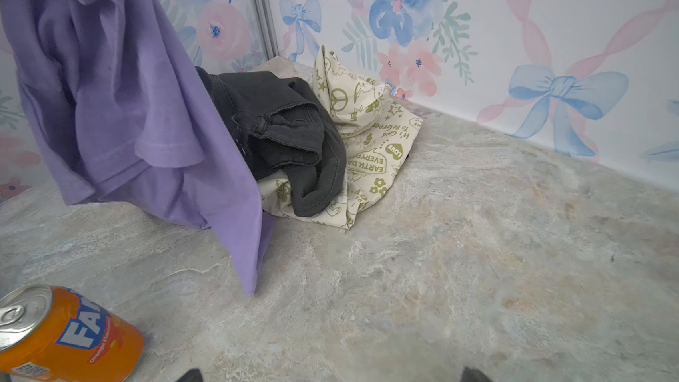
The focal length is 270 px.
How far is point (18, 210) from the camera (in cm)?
45.5
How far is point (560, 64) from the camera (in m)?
0.396
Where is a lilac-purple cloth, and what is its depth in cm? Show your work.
Position in the image: (133, 137)
Endpoints: (55, 180), (209, 97)
Size in pixels = √((209 − 55)² + (180 − 97)²) = 175 px
True size ≈ 16.1 cm
Depth = focal length × true size ÷ size in pixels = 270 × 16.1 ÷ 175 = 24.8 cm
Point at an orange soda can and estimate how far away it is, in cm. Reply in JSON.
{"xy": [45, 336], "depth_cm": 20.6}
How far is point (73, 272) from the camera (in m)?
0.371
